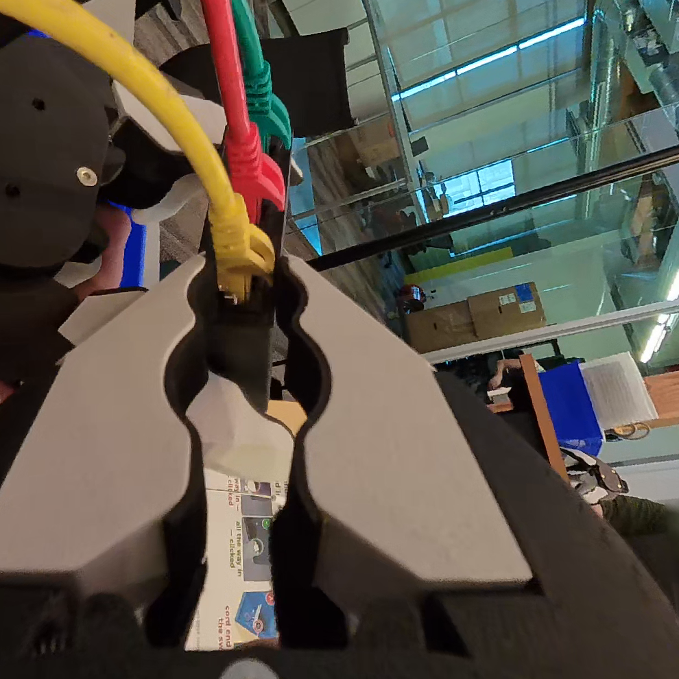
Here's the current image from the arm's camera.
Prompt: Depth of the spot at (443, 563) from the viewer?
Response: ~6.9 centimetres

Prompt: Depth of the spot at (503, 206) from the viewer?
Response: ~174.5 centimetres

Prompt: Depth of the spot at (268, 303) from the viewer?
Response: ~14.7 centimetres

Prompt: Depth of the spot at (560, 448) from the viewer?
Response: ~150.8 centimetres

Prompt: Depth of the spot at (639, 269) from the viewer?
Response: ~544.7 centimetres

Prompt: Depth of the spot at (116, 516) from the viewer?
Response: ~6.7 centimetres

